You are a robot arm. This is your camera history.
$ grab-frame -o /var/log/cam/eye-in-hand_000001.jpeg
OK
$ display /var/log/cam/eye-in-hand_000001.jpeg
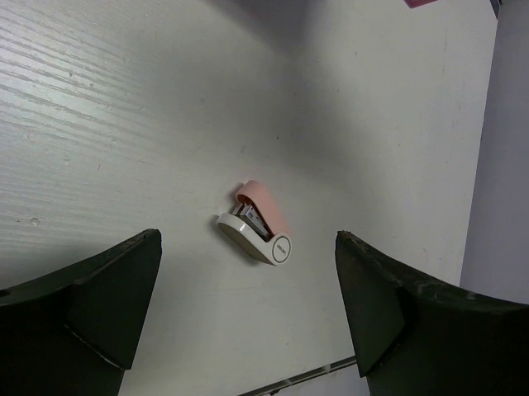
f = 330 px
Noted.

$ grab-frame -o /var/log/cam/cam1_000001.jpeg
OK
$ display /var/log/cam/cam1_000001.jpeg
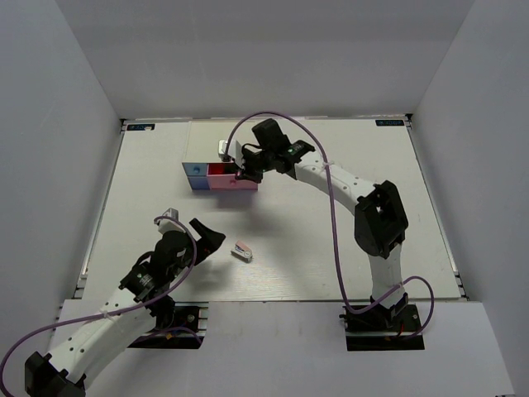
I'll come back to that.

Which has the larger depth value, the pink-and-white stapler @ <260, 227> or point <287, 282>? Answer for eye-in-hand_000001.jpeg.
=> Between the pink-and-white stapler @ <260, 227> and point <287, 282>, the object deeper in the scene is point <287, 282>.
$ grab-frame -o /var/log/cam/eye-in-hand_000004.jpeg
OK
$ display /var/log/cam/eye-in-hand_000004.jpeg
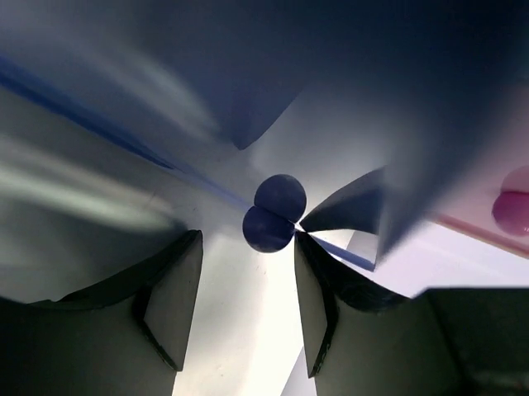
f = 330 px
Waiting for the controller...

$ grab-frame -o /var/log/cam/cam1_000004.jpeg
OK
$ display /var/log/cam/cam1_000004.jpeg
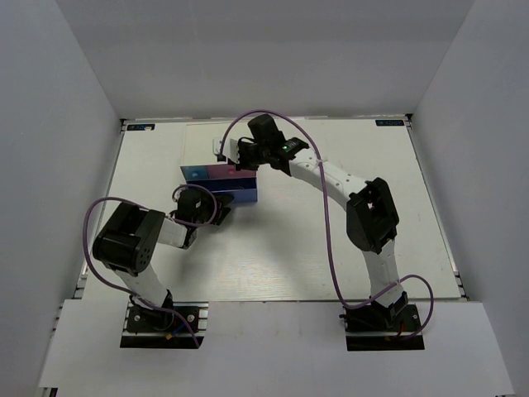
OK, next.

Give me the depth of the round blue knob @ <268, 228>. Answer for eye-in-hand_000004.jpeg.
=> The round blue knob @ <268, 228> lies at roughly 0.135 metres from the camera.
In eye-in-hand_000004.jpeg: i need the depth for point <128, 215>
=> Along the camera's viewing axis, point <128, 215> is 0.114 metres out.
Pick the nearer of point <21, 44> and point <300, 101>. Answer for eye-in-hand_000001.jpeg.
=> Comparing point <21, 44> and point <300, 101>, the smaller distance from the camera belongs to point <21, 44>.
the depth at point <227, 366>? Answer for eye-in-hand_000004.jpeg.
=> Looking through the camera, point <227, 366> is about 0.285 metres away.
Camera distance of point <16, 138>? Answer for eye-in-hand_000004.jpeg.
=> From the lens, point <16, 138> is about 0.074 metres away.
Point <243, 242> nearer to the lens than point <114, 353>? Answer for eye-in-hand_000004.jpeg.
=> no
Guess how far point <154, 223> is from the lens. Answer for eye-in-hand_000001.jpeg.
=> Measured from the camera, point <154, 223> is 0.208 metres away.
